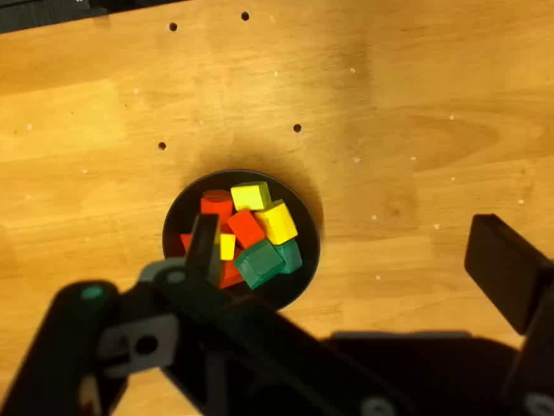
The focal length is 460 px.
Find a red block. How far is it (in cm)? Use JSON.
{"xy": [246, 228], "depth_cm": 51.3}
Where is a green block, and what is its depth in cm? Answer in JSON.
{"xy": [260, 262], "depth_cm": 51.7}
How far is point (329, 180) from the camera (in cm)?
53.4
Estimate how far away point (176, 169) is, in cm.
54.9
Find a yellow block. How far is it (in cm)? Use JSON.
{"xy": [273, 218], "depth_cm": 50.4}
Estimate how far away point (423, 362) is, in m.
0.088
